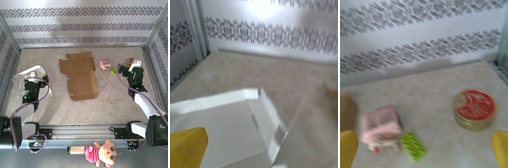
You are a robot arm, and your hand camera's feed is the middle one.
To center on the white box at (224, 126), the arm must translate left.
